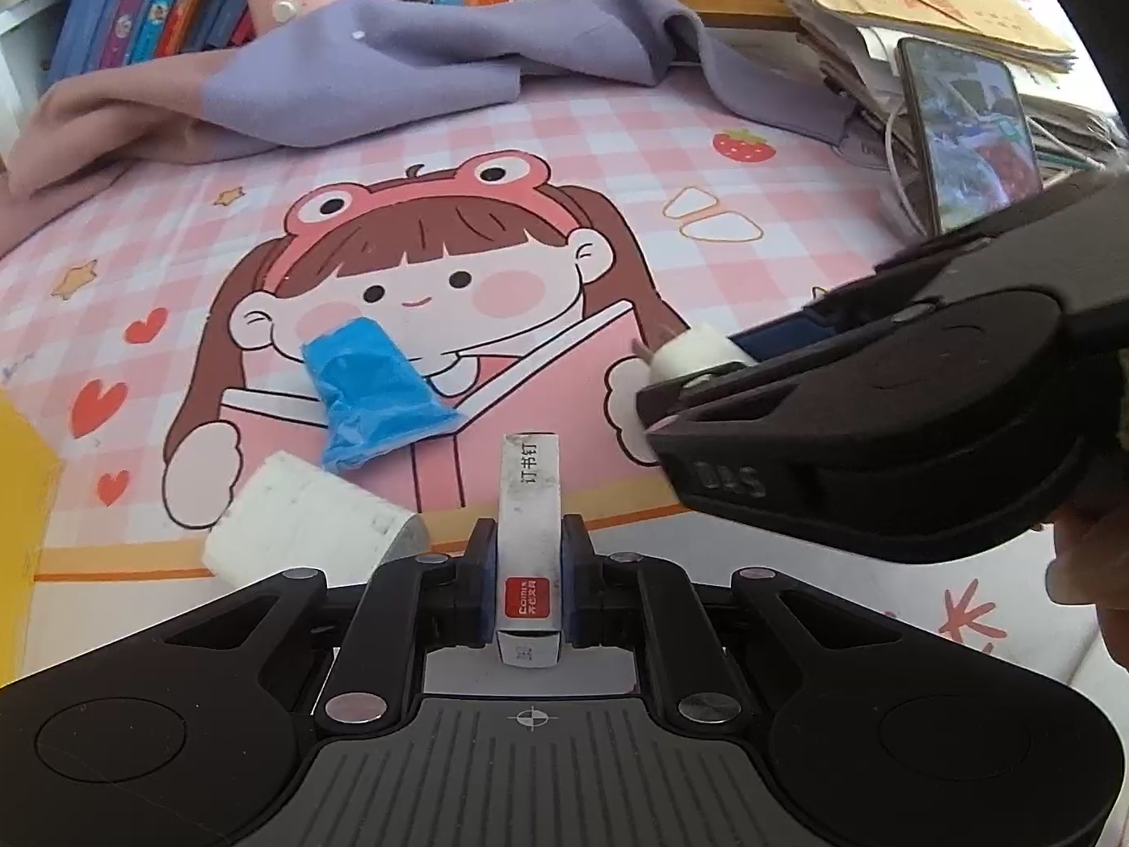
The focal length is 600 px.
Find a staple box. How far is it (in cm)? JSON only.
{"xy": [528, 540], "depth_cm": 13.1}
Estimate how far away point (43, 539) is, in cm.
17.2
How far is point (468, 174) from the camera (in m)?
0.308
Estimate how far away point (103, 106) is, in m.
0.310
